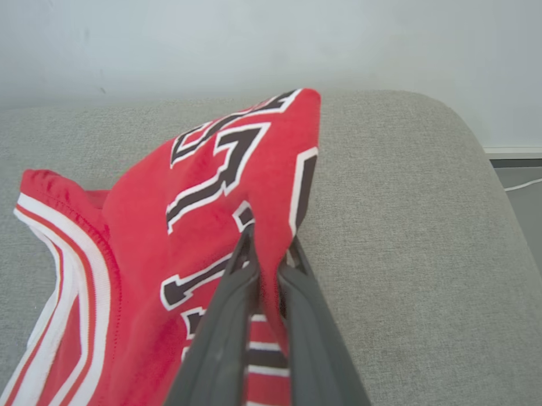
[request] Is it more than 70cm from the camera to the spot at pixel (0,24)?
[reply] no
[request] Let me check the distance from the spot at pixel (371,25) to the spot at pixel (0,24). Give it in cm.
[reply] 44.9cm
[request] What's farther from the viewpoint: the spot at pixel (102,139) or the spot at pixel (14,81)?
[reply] the spot at pixel (14,81)
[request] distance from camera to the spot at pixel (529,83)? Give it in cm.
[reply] 39.2cm
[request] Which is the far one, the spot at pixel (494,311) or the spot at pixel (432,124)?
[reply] the spot at pixel (432,124)
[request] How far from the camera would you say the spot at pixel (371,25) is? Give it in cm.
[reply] 33.2cm
